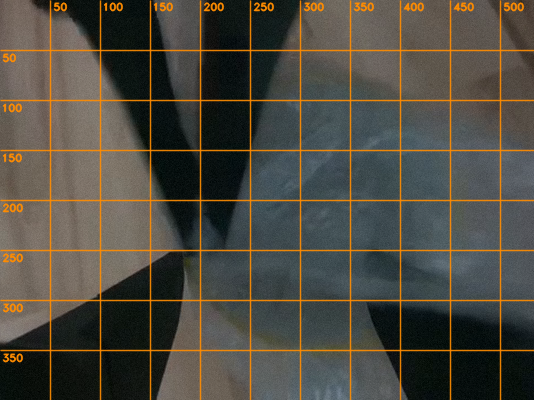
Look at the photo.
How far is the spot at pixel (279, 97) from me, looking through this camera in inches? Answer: 9.6 inches.
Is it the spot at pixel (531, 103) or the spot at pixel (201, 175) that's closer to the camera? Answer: The spot at pixel (201, 175).
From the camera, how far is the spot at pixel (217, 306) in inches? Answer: 8.3 inches.
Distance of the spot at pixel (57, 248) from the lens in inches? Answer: 8.7 inches.
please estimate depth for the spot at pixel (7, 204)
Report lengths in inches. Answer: 9.0 inches.
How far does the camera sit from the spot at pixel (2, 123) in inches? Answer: 9.5 inches.
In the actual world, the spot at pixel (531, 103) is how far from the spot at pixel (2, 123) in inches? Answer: 13.9 inches.
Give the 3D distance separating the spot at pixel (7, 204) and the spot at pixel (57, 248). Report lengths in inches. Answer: 1.9 inches.
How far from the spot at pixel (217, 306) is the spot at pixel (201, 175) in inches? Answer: 5.3 inches.
